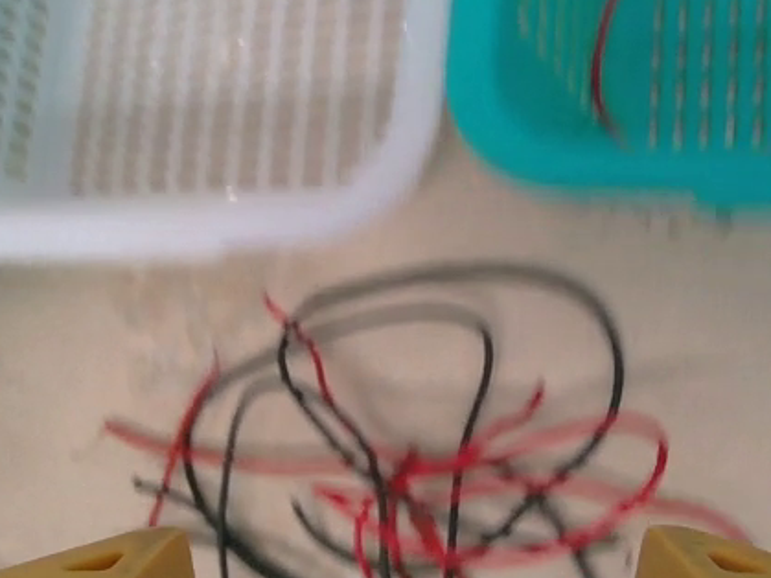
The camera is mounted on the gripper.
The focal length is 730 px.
Input: Suppose a toy car drives from the white basket located at <96, 59> straight to the photo's right side. Does it have to cross the middle of the photo?
Output: Yes
Input: Would someone who claims the white basket located at <96, 59> lies left of the image centre be mistaken?
Output: No
